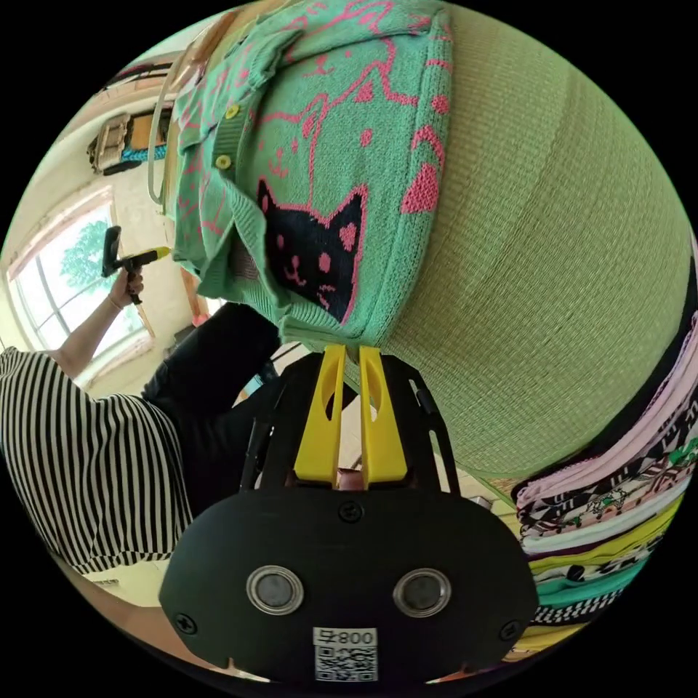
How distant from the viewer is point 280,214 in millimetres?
250

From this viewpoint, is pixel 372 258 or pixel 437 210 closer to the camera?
pixel 437 210

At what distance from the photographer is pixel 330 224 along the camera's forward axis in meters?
0.214

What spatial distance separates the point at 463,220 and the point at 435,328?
0.366 feet

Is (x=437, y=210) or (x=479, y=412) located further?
(x=479, y=412)

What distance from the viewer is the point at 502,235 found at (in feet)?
0.418

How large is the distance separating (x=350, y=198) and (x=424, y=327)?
0.540 feet

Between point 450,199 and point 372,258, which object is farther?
point 372,258

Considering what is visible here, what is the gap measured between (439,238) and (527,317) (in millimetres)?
110

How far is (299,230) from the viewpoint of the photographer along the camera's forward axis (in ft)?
0.805

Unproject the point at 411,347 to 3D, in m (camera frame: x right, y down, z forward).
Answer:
(0.070, -0.008, 0.234)

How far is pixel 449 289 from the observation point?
0.179 meters

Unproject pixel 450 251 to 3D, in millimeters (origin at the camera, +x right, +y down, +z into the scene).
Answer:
(91, -95, 161)

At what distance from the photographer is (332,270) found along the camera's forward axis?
9.66 inches

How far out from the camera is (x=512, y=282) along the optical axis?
0.460 ft

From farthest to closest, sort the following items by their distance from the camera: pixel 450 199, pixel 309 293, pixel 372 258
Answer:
pixel 309 293 → pixel 372 258 → pixel 450 199

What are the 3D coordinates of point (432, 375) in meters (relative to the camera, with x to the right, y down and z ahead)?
(0.098, 0.026, 0.234)

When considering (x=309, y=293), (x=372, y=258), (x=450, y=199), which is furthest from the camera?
(x=309, y=293)

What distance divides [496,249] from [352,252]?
15.1 cm

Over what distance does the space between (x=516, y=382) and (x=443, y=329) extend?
0.101m

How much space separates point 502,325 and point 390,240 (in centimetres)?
13.7

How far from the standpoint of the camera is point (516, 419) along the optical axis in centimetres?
18.8

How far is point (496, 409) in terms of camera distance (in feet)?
0.657
